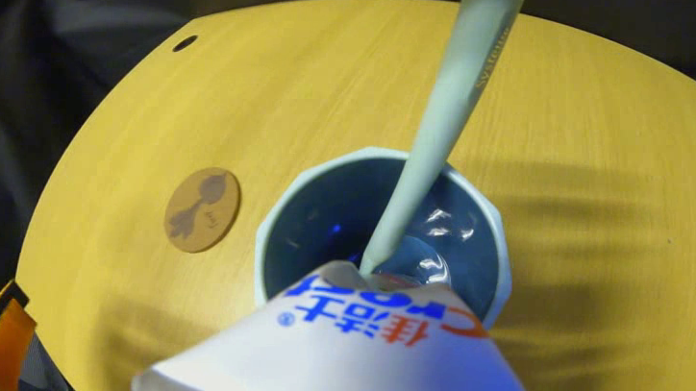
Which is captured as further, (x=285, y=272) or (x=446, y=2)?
(x=446, y=2)

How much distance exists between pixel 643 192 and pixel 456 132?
226 millimetres

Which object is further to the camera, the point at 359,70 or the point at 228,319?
the point at 359,70

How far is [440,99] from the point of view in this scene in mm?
68

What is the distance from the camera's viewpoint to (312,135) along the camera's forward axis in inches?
10.20

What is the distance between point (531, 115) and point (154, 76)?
0.55m

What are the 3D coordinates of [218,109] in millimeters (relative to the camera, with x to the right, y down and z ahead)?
(-146, -111, 311)

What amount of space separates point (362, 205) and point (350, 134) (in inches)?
5.71

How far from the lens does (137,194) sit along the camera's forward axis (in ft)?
0.92

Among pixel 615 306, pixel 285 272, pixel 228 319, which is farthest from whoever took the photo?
pixel 228 319

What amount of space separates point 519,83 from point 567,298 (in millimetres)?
222

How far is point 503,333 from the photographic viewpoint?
0.495 ft

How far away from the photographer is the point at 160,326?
0.20 meters

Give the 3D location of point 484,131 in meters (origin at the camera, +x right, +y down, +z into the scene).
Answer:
(0.108, -0.061, 0.226)

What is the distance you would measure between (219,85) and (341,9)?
22.0 centimetres

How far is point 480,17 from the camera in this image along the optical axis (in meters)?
0.05

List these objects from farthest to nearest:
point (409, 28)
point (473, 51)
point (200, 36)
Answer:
1. point (200, 36)
2. point (409, 28)
3. point (473, 51)

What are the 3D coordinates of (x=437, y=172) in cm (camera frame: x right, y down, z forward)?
(2.6, -0.8, 8.6)

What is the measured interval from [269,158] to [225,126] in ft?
0.27

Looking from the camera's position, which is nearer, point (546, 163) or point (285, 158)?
point (546, 163)

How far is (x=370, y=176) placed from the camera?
0.349ft

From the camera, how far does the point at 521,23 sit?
0.30m

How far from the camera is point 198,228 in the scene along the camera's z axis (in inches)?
9.35
